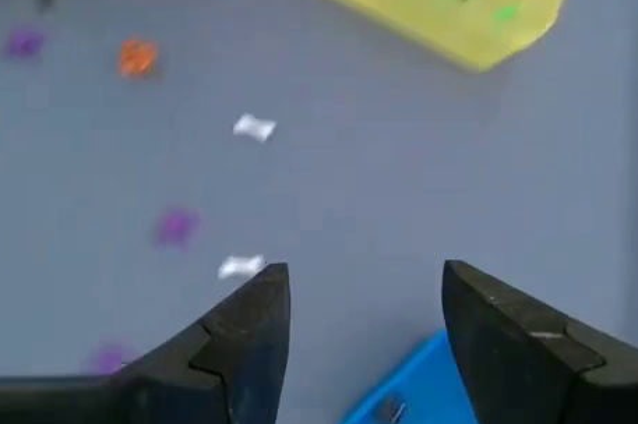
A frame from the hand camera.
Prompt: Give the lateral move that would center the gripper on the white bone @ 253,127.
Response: Left 6.1 cm

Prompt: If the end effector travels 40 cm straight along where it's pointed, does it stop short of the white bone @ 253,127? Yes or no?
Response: No

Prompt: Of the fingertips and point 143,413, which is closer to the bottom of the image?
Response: Point 143,413

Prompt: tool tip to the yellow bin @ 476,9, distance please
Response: 27.9 cm

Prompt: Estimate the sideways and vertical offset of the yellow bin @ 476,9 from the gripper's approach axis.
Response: Right 9.8 cm and up 8.0 cm

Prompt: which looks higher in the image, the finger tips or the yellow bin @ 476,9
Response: The yellow bin @ 476,9

